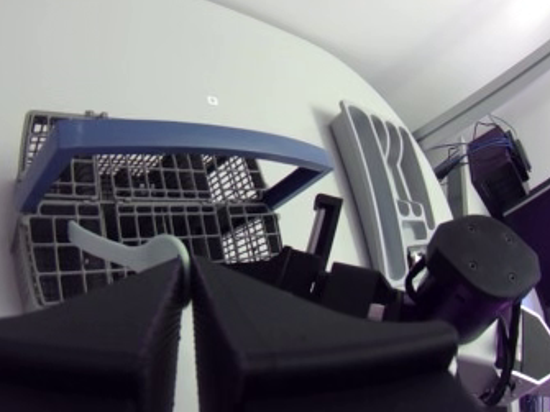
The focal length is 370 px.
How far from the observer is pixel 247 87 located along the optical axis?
24.00 inches

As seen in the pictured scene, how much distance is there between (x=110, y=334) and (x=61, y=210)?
0.222 m

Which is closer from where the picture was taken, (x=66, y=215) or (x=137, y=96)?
(x=66, y=215)

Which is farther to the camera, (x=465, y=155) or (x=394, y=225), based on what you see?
(x=465, y=155)

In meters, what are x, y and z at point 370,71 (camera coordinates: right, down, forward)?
(0.312, -0.405, 1.084)

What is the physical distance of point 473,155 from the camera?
1.416m

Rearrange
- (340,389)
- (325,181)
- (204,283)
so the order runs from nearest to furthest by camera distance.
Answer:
(340,389)
(204,283)
(325,181)

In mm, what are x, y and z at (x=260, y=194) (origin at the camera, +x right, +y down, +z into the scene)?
(-14, -11, 354)

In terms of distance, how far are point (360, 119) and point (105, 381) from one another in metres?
0.772

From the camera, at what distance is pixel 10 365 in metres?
0.033

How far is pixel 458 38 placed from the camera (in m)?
1.011

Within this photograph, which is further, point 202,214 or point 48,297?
point 202,214

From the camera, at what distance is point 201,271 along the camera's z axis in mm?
90

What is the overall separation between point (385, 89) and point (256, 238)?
104.5cm

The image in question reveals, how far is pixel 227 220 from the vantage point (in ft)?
1.046

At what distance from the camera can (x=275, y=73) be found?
2.260 feet

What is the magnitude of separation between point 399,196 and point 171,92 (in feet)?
1.841

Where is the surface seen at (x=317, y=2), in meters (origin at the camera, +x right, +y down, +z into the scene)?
(0.118, -0.455, 0.759)

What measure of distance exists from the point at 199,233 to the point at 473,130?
1.608 metres

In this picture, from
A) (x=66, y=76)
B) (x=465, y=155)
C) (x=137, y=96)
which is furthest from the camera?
(x=465, y=155)

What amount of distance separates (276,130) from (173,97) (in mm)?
194

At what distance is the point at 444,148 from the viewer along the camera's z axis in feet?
5.146

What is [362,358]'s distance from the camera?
0.139 feet
